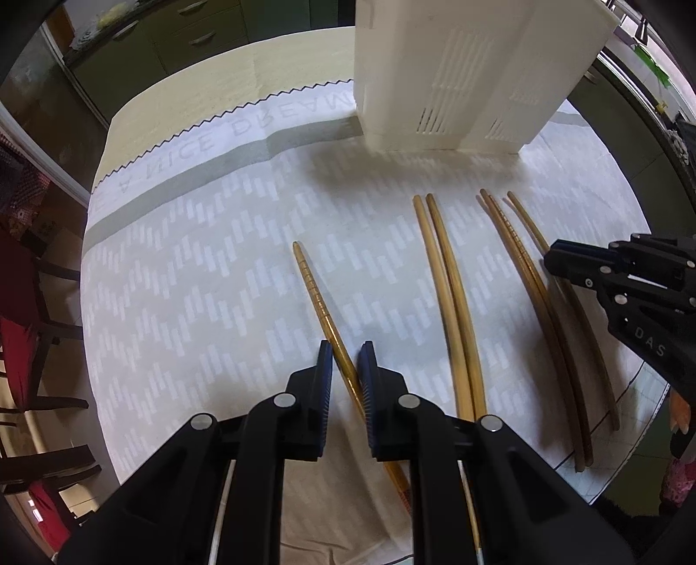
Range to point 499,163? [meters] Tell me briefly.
The depth is 0.165 m.

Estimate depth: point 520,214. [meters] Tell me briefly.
It's roughly 0.154 m from the lens.

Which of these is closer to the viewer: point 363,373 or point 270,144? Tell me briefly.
point 363,373

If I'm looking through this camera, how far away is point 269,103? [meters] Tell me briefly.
Roughly 0.175 m from the viewpoint.

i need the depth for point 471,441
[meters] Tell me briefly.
Around 0.065 m.

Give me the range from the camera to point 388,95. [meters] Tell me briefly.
The camera is 0.112 m from point 388,95.

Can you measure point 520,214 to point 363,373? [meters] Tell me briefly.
Just about 0.151 m.

